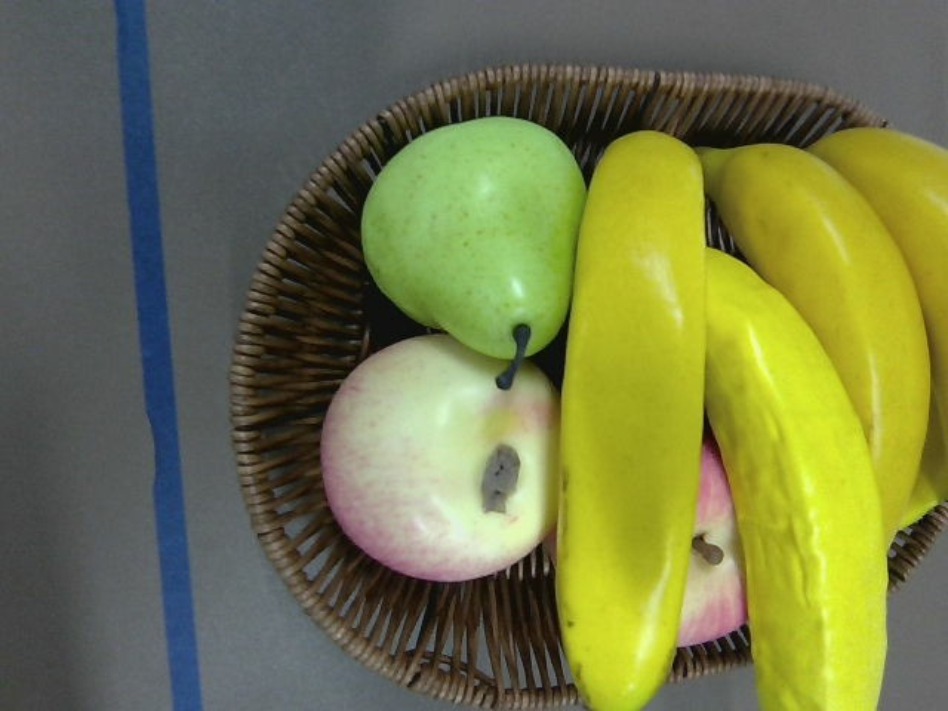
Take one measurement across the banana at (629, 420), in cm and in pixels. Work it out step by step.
Physical size ≈ 3.7 cm
Edges: (562, 418), (703, 423)
Size in pixels = √((703 - 562)² + (423 - 418)²) = 141 px
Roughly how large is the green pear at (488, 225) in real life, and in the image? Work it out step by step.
Physical size ≈ 7.2 cm
Edges: (416, 320), (557, 137)
Size in pixels = √((557 - 416)² + (320 - 137)²) = 231 px
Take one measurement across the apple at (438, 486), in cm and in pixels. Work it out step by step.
Physical size ≈ 7.4 cm
Edges: (437, 579), (441, 334)
Size in pixels = √((441 - 437)² + (579 - 334)²) = 245 px
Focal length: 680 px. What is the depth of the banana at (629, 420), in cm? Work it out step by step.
Depth = focal length · physical size / size in pixels = 680 · 3.7 / 141 = 17.8 cm
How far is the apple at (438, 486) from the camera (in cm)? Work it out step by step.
Depth = focal length · physical size / size in pixels = 680 · 7.4 / 245 = 20.5 cm
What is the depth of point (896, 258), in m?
0.207
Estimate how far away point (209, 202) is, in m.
0.248
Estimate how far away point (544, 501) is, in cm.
20.8
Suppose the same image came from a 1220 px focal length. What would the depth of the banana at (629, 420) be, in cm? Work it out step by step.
Depth = focal length · physical size / size in pixels = 1220 · 3.7 / 141 = 32.0 cm
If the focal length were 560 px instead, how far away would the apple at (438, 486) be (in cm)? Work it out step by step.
Depth = focal length · physical size / size in pixels = 560 · 7.4 / 245 = 16.9 cm
